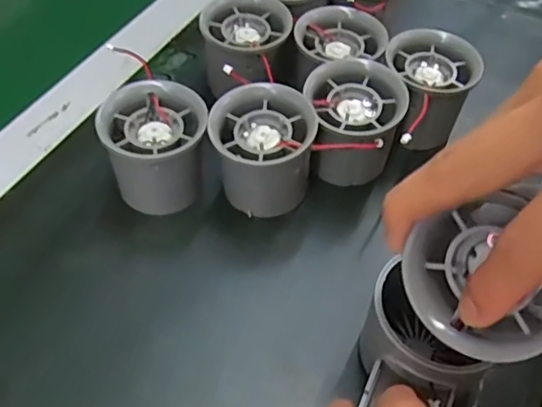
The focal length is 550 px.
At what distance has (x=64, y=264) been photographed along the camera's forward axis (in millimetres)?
291

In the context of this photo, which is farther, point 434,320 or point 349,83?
point 349,83

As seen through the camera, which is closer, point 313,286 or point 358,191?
point 313,286

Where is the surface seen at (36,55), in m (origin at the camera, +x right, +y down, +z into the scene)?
(-0.334, -0.212, 0.791)

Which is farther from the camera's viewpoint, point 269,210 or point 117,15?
point 117,15

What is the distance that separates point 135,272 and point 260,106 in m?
0.11

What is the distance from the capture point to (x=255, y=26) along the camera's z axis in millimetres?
358

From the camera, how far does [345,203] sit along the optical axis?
1.078 ft

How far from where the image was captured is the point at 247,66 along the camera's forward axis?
0.34 meters

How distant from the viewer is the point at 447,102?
31.8 centimetres

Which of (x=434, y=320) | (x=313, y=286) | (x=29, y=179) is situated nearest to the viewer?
(x=434, y=320)

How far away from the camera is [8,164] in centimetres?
33.3

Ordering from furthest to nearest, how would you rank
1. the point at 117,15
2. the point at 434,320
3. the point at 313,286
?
the point at 117,15, the point at 313,286, the point at 434,320

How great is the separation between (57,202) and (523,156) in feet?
0.82

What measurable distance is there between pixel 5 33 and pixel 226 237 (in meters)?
0.62

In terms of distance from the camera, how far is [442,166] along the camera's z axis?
172mm

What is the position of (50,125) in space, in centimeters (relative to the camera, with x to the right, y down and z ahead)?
(-14.1, -5.0, 35.5)

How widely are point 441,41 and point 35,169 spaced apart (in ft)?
0.85

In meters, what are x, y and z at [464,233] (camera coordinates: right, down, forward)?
(0.067, 0.010, 0.192)

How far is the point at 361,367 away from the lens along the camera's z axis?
0.26 m

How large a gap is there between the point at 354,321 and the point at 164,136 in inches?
5.45

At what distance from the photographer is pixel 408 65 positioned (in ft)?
1.10
